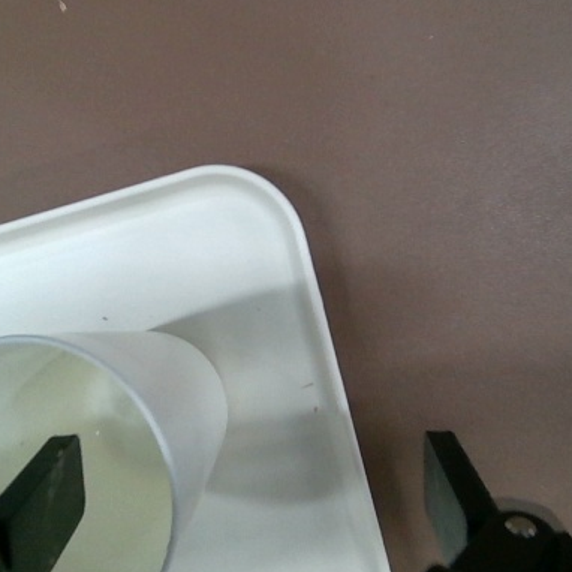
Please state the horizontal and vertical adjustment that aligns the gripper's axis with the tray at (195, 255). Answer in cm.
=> 2.4 centimetres to the left, 4.5 centimetres up
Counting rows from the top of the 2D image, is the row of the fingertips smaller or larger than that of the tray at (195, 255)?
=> larger
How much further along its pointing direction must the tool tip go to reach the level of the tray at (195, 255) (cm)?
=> 5.7 centimetres
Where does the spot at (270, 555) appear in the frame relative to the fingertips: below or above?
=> below
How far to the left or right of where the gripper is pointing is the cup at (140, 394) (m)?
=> 0.026 metres to the left
